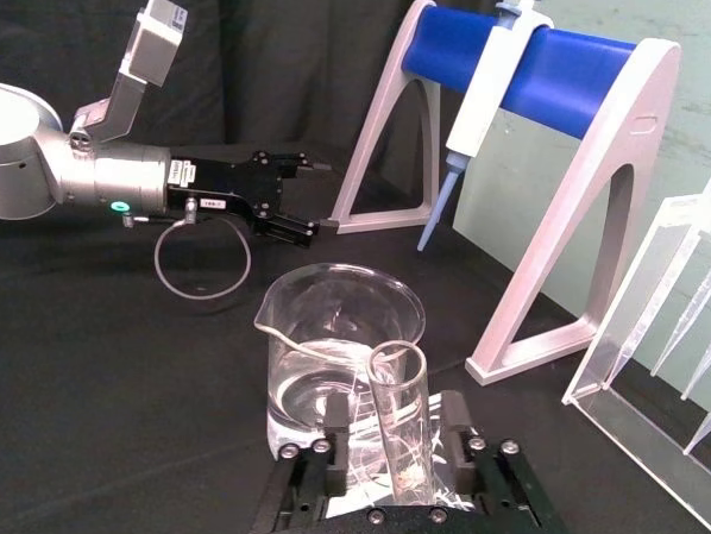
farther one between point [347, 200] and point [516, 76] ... point [347, 200]
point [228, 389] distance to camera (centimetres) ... 36.1
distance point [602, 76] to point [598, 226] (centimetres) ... 49.4
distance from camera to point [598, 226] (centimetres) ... 76.2
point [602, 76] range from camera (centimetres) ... 32.7
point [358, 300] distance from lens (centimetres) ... 31.7
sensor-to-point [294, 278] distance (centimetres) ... 28.9
